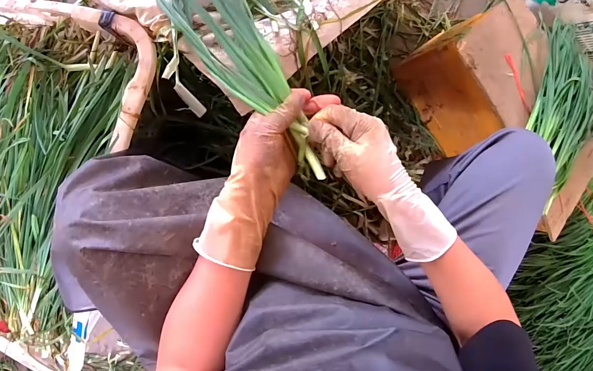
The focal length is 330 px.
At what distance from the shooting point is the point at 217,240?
32.5cm

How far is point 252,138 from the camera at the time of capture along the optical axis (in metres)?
0.33

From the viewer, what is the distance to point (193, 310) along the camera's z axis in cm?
32.2

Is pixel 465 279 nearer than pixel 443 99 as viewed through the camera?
Yes

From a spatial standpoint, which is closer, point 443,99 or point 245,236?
point 245,236

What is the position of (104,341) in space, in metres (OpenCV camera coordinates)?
(-0.597, 0.468, 0.795)

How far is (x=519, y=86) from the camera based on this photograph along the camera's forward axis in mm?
509

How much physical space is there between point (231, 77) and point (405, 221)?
0.25 m

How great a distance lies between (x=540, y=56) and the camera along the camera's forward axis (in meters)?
0.52

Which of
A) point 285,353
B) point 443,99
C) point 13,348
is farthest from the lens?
point 443,99

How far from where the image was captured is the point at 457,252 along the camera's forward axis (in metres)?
0.32

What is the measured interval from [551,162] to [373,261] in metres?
0.31

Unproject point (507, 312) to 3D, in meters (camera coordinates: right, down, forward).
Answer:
(0.250, 0.140, 0.301)

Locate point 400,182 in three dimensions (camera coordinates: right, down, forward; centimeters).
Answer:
(10.3, -0.5, 31.3)

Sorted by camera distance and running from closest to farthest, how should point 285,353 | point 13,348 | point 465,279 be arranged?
point 285,353
point 465,279
point 13,348

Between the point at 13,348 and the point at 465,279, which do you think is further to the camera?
the point at 13,348

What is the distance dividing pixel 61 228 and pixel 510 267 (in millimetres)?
576

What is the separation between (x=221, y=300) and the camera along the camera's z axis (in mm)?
327

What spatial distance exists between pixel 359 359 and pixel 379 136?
205 mm

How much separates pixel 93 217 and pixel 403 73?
0.73 m

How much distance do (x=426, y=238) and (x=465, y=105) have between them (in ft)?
1.51

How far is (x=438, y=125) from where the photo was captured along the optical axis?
0.77 m

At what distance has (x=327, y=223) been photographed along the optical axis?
18.53 inches
